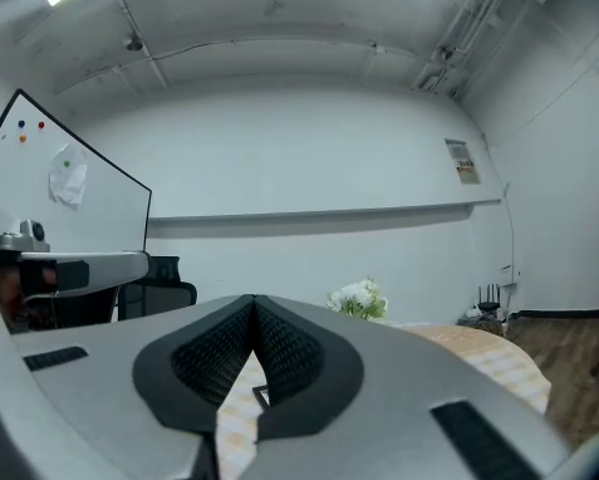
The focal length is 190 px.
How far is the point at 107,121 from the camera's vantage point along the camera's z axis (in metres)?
1.207

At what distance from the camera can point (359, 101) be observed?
1643 mm

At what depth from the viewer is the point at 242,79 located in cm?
149.7

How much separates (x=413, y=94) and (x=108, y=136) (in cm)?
362.1

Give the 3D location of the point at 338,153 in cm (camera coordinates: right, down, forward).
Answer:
(35.1, -71.2, 151.4)

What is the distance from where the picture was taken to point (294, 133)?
1482 mm

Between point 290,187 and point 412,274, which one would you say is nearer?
point 290,187

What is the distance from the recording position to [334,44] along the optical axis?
131.0cm

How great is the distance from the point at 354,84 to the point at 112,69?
8.696 feet

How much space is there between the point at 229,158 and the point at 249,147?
197 mm

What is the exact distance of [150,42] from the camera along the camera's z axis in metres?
0.856

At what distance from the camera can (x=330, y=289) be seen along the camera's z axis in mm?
1519

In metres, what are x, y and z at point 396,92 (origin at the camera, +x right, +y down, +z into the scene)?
(1.215, -1.623, 1.749)

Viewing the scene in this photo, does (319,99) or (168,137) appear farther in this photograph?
(319,99)

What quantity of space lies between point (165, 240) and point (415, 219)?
223.8cm

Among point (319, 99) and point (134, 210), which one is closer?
point (134, 210)

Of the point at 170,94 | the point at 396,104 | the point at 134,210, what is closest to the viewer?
the point at 134,210

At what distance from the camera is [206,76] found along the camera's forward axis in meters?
1.403

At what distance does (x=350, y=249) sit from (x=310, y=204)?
50.3 cm

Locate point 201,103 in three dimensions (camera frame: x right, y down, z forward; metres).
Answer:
(-0.931, -1.339, 1.397)

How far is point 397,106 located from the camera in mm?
1712

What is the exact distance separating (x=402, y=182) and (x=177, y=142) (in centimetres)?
204.7

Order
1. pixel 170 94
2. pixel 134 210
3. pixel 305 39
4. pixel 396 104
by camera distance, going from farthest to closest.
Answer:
pixel 396 104
pixel 170 94
pixel 305 39
pixel 134 210
